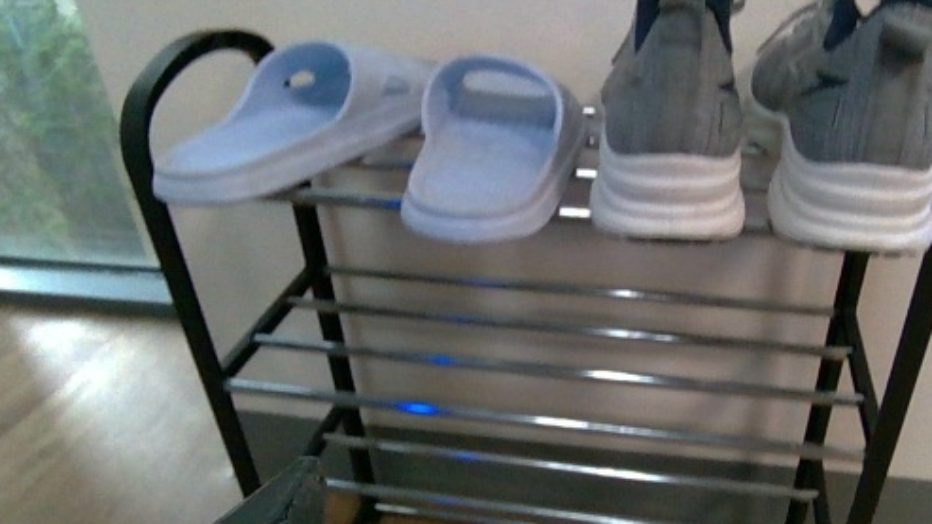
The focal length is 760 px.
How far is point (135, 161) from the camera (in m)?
0.429
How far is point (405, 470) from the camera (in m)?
0.828
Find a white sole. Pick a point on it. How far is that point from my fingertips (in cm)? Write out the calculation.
Where the fingertips would meet: at (636, 486), depth ~ 10.0 cm
White sole: at (649, 195), depth ~ 37.3 cm
Forward = object depth - fingertip depth = 37.3 - 10.0 = 27.3 cm
Right of the fingertips ~ 2.8 cm
Down from the fingertips ~ -8.3 cm
Straight-line distance = sqrt(forward**2 + right**2 + down**2) = sqrt(27.3**2 + 2.8**2 + (-8.3)**2) = 28.7 cm
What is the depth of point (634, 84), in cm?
36.3
